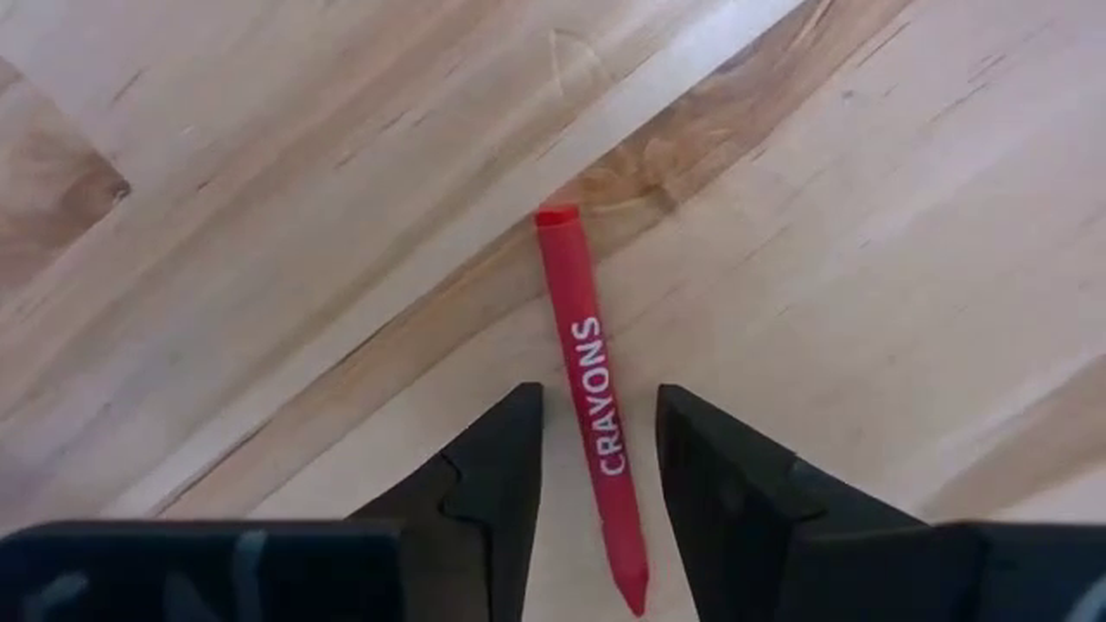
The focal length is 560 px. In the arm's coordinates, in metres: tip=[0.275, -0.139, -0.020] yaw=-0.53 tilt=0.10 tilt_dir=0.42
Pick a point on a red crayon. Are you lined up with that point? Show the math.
Red crayon: at (562, 241)
Going straight down, the gripper lands at: (608, 413)
Gap right in the picture ≈ -0.010 m
Gap up in the picture ≈ 0.035 m
Picture right, in the arm's axes = (cos(yaw), sin(yaw)) = (cos(-0.53), sin(-0.53)) = (0.863, -0.506)
Picture up, in the arm's axes = (-sin(yaw), cos(yaw)) = (0.506, 0.863)
Move = gap right × picture right + gap up × picture up = -0.010 × (0.863, -0.506) + 0.035 × (0.506, 0.863) = (0.009, 0.035) m
Goal = tip + move = (0.275, -0.139) + (0.009, 0.035) = (0.284, -0.104) m
Length of the move = √(0.009² + 0.035²) = 0.036 m
Lined up (within 0.02 m)? 0.036 ≥ 0.02, so no
